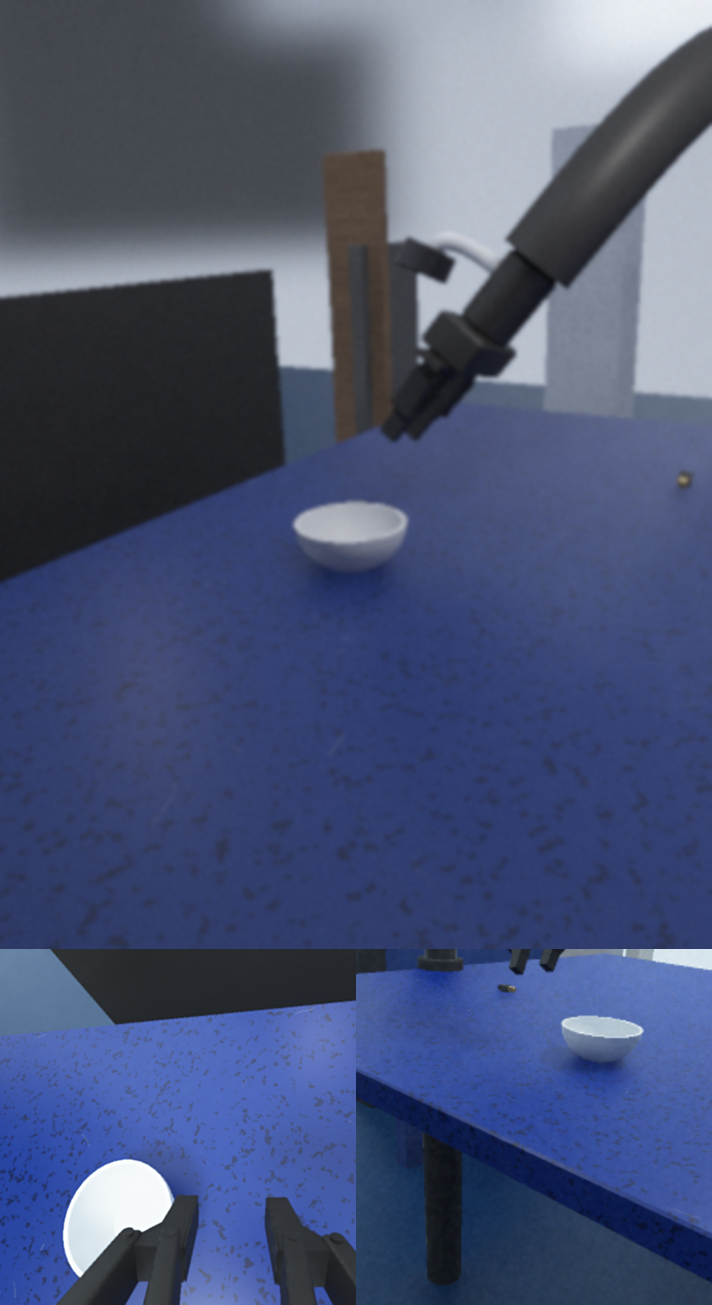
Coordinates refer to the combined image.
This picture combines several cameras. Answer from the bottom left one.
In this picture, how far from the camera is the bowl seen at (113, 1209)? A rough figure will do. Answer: around 228 millimetres
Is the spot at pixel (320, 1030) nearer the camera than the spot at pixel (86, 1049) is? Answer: yes
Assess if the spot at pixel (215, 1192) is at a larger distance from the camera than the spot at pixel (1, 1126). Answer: no
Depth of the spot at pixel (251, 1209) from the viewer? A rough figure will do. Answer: around 187 millimetres
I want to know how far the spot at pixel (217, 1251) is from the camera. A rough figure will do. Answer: around 187 millimetres
